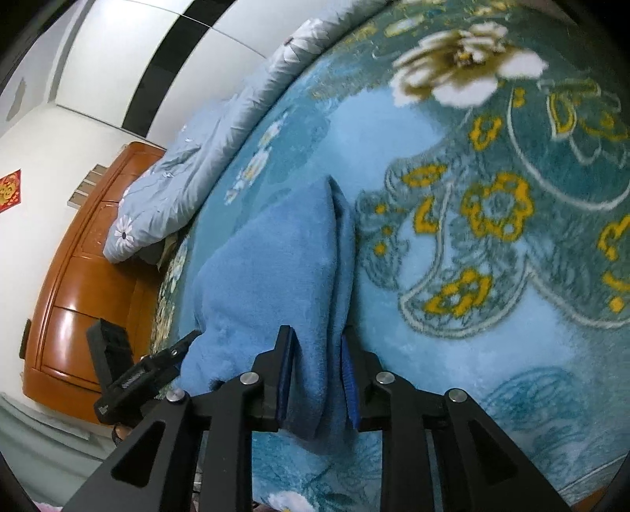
Pixel (252,295) sits 14.3 cm from the camera.
The camera is separated from the blanket at pixel (493,236) by 8.5 cm.
The actual distance between the blanket at pixel (493,236) and the grey-white floral quilt at pixel (197,157) is close to 90.4 cm.
distance from pixel (181,185) to pixel (484,436) is roughly 92.7 cm
Along the camera's viewing axis, the grey-white floral quilt at pixel (197,157) is 72.8 cm out.
From pixel (315,127) to pixel (256,305) it is 23.5 cm.
